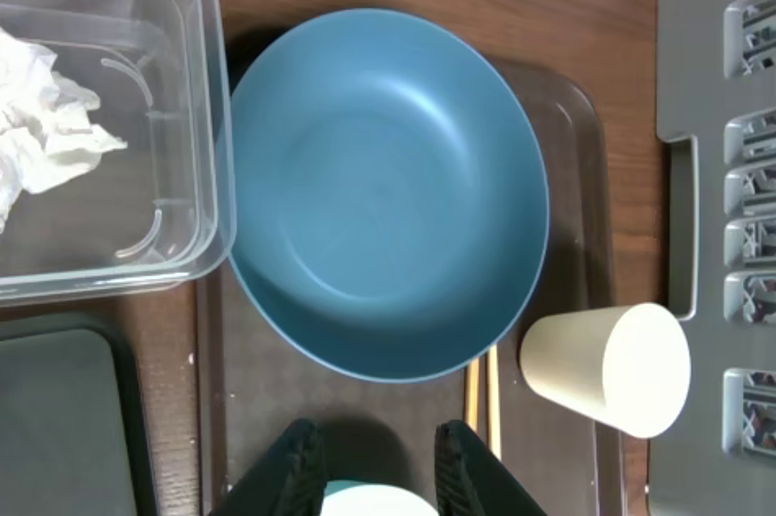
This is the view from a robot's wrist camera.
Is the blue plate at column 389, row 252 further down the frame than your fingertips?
No
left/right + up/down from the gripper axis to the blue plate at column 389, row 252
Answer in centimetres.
Right: 0.8 cm, then down: 7.0 cm
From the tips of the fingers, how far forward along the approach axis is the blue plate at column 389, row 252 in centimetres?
About 23.1 cm
